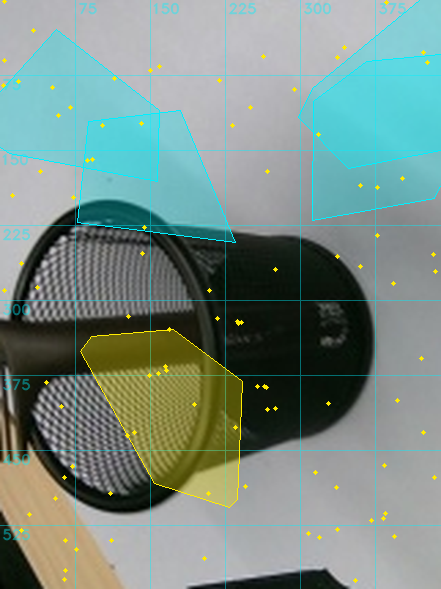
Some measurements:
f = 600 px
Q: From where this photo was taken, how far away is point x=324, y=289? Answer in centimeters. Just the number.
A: 20.4
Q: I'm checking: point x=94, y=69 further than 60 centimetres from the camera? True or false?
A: false
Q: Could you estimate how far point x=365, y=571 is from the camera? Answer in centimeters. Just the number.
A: 22.1
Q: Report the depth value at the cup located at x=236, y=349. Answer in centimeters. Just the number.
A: 15.5
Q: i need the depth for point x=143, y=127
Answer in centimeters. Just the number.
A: 29.7
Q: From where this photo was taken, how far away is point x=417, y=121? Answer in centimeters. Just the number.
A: 21.1
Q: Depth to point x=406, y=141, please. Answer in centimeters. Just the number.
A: 21.3
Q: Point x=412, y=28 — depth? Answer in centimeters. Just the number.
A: 21.3
